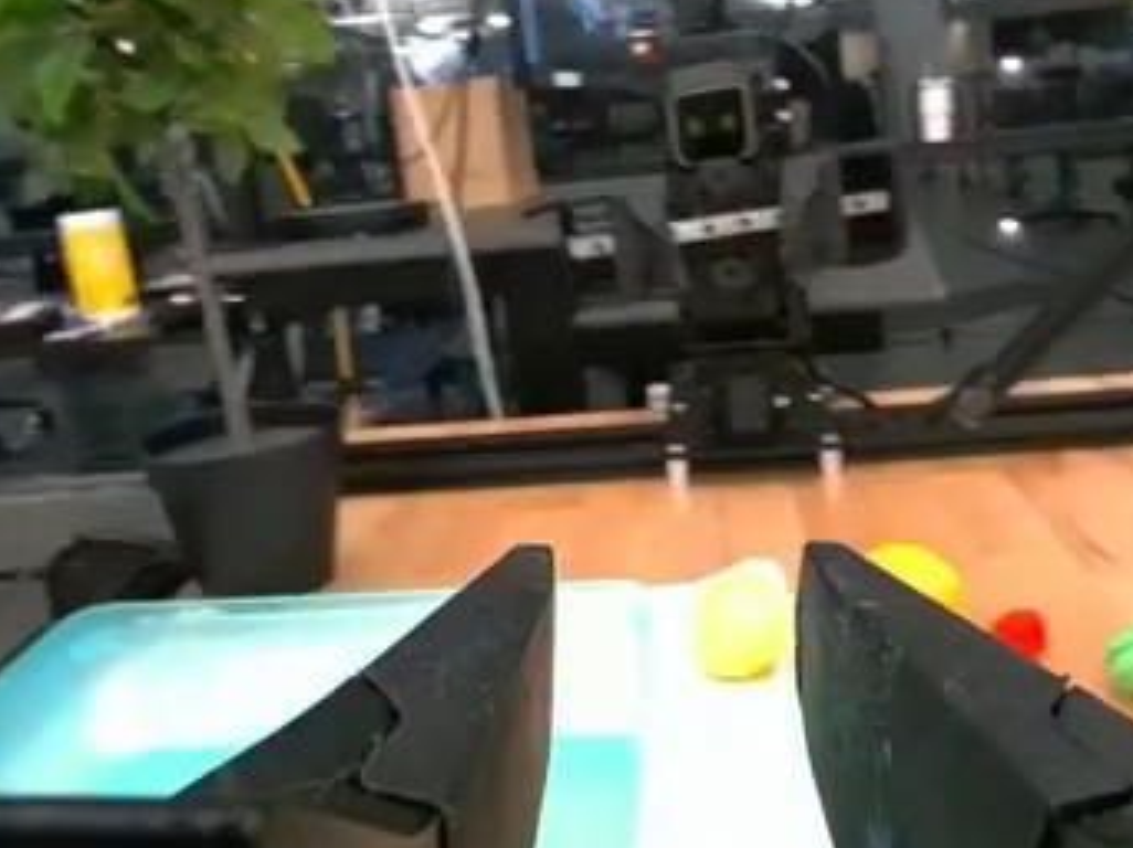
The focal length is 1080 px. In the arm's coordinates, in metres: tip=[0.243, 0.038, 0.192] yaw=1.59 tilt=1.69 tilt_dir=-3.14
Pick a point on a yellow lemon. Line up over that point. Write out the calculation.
Yellow lemon: at (747, 607)
Spot straight below the gripper: below the image
Offset right in the image ≈ 0.049 m
Offset up in the image ≈ 0.346 m
Image right, in the arm's axes = (cos(yaw), sin(yaw)) = (cos(1.59), sin(1.59)) = (-0.019, 1.000)
Image up, in the arm's axes = (-sin(yaw), cos(yaw)) = (-1.000, -0.019)
Move = offset right * image right + offset up * image up = 0.049 * (-0.019, 1.000) + 0.346 * (-1.000, -0.019) = (-0.347, 0.042) m
Target = tip + move = (0.243, 0.038) + (-0.347, 0.042) = (-0.104, 0.080) m
Distance to move = sqrt((-0.347)^2 + 0.042^2) = 0.350 m
Lined up already (within 0.02 m)? 0.350 >= 0.02, so no
